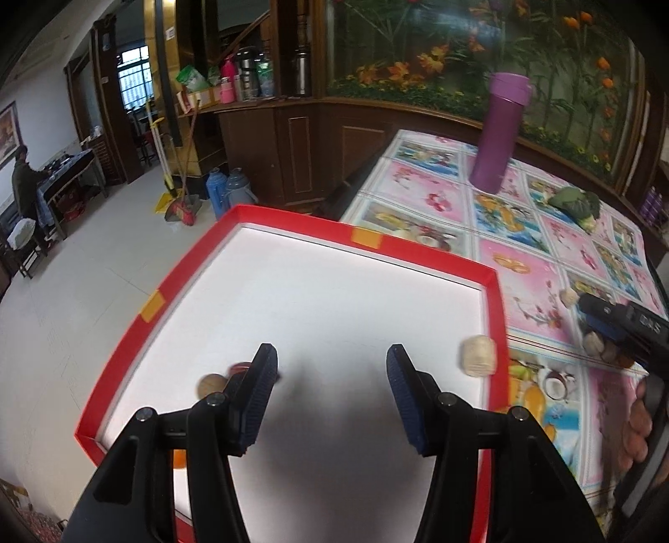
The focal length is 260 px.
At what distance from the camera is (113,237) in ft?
5.216

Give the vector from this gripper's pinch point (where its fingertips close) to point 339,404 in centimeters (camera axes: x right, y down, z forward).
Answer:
(0.5, 4.2, 1.8)

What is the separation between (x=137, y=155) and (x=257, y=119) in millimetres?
2585

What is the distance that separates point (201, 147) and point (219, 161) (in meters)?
0.213

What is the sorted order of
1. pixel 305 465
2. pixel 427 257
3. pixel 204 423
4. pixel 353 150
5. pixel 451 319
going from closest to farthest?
pixel 204 423 < pixel 305 465 < pixel 451 319 < pixel 427 257 < pixel 353 150

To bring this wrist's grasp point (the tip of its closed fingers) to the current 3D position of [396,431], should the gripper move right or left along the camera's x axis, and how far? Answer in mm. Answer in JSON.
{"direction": "right", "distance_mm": 40}

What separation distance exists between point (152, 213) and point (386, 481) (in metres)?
2.375

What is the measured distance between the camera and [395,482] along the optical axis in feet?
0.378

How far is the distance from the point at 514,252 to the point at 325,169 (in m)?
1.344

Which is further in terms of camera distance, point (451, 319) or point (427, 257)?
point (427, 257)

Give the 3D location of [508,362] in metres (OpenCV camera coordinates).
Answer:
(0.121, 0.055, 0.140)

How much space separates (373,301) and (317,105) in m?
1.336

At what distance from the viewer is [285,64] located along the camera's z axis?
1.017 metres

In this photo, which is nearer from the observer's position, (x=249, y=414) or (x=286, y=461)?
(x=249, y=414)

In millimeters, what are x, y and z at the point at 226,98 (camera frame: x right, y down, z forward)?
(-645, -1130, 1187)

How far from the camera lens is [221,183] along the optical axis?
4.499ft

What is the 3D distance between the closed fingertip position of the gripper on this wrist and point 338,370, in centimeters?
4.1

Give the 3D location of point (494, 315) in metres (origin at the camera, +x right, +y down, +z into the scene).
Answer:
(0.133, 0.027, 0.179)

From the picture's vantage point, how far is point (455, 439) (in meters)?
0.057

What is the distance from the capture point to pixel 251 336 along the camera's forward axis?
0.176m

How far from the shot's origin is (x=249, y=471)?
11.6 centimetres

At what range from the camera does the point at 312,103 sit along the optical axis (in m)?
1.117

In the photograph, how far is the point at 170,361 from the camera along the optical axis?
0.513 feet

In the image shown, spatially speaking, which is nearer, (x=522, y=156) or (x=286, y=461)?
(x=286, y=461)

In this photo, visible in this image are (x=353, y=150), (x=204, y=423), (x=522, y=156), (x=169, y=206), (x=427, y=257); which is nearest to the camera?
(x=204, y=423)

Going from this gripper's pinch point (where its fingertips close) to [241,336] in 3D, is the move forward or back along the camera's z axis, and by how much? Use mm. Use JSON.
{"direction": "forward", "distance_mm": 45}

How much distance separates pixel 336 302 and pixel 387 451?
0.379 ft
